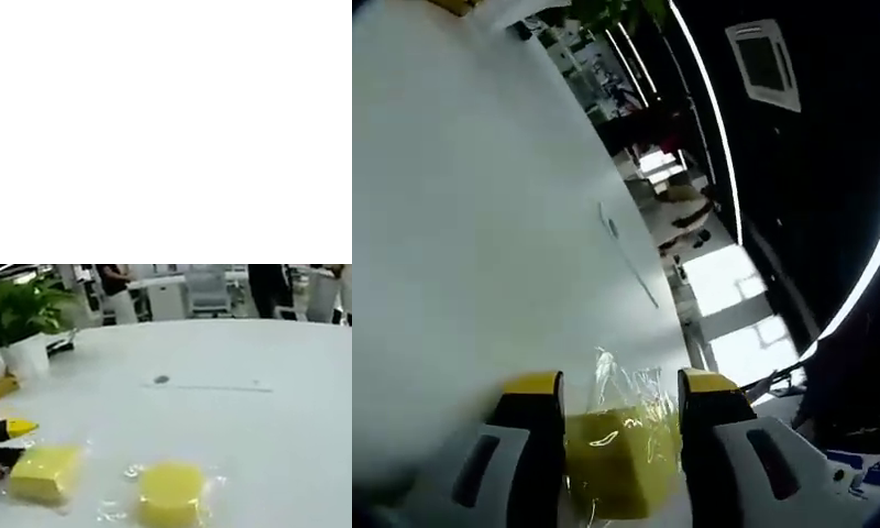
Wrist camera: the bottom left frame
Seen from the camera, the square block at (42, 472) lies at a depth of 311 mm.
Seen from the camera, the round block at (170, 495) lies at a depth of 274 mm.
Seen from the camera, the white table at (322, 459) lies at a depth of 347 mm.
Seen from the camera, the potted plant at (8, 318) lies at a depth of 576 mm.
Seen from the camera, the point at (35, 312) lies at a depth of 675 mm.
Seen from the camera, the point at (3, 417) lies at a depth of 548 mm.
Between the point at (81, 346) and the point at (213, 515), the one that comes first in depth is the point at (213, 515).
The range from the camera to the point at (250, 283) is 2634 mm.
